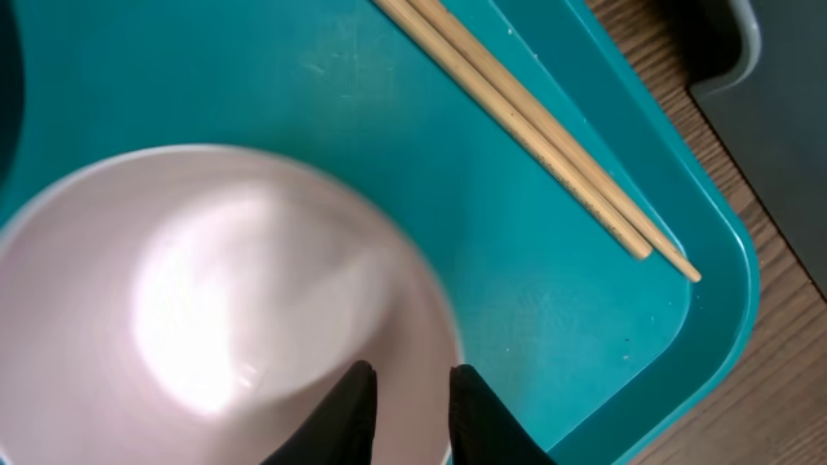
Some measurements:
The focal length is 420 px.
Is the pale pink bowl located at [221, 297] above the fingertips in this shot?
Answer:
Yes.
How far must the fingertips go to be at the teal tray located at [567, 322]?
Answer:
92 mm.
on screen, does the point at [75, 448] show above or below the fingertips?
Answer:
Below.
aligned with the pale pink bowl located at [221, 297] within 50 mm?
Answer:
No.
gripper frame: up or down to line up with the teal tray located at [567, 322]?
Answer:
Down.
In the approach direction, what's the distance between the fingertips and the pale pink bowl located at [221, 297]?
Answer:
45 mm.
